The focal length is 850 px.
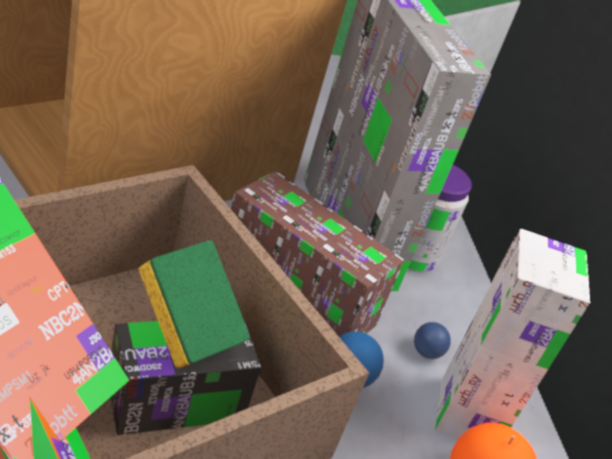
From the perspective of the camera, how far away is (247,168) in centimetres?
102.5

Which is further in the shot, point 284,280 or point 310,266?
point 310,266

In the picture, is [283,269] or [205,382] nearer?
[205,382]

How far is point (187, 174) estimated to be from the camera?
0.861 meters

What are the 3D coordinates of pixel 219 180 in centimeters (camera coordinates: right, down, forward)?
(-10.2, -5.8, 100.9)

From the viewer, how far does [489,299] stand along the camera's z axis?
31.22 inches

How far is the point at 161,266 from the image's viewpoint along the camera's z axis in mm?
703

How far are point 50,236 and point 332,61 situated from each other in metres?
0.707

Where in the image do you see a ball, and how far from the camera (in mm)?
(432,340), 889 mm

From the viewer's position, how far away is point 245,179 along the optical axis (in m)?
1.036

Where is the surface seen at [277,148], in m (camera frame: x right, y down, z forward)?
(-0.035, -0.098, 1.034)

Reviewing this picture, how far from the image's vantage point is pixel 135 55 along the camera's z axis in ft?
2.680

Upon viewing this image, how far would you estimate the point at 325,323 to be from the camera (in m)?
0.745

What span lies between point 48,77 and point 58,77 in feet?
0.043

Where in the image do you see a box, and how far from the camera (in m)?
[320, 252], 0.849 m

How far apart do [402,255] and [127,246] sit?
0.981 feet

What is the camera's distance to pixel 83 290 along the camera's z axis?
2.843 feet

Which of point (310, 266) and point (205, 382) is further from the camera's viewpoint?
point (310, 266)

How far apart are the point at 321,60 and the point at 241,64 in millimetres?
113
